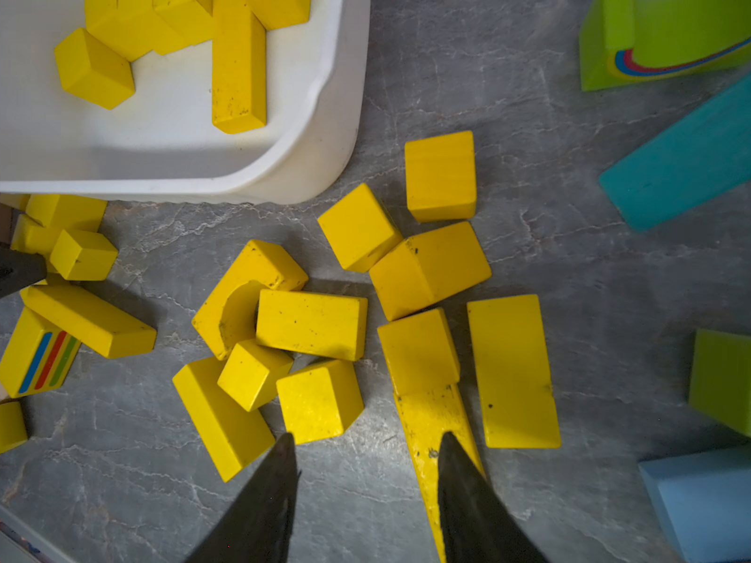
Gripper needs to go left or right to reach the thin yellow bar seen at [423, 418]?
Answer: Right, judging by the image.
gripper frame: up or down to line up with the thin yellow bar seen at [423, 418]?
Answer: Move the gripper down.
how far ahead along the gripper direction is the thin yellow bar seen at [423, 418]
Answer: Estimated 4.2 cm.
